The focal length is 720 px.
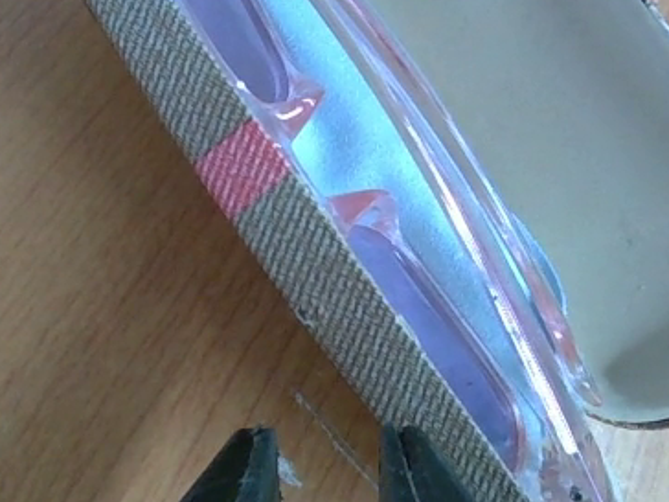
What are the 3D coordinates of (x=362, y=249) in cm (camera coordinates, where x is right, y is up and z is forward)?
(0.4, 0.0, 11.0)

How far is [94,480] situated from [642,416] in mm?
102

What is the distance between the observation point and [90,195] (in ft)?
0.444

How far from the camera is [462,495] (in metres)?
0.074

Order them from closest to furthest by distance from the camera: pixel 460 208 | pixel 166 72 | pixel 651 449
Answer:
pixel 166 72 < pixel 460 208 < pixel 651 449

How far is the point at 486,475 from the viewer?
104 mm

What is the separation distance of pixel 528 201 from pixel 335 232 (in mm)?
57

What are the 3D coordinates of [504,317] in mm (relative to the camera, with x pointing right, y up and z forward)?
(28, -11, 122)

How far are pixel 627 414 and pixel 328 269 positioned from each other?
0.077 meters

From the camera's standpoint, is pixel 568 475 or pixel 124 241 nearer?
pixel 568 475

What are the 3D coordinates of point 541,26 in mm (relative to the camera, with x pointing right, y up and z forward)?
(36, 39, 125)

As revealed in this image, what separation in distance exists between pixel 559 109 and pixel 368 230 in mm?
51

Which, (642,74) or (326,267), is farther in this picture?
(642,74)

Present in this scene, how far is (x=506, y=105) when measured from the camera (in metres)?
0.137

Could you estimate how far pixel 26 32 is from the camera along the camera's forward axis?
13.9 centimetres

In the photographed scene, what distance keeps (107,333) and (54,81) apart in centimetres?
5.1

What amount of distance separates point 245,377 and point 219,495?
0.209 ft

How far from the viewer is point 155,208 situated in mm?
140

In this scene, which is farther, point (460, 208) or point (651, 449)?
point (651, 449)

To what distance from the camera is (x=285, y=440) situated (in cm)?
13.8

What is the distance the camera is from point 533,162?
141 mm

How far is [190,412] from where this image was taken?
5.21 inches

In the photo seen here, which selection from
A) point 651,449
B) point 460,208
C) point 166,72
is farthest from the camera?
point 651,449
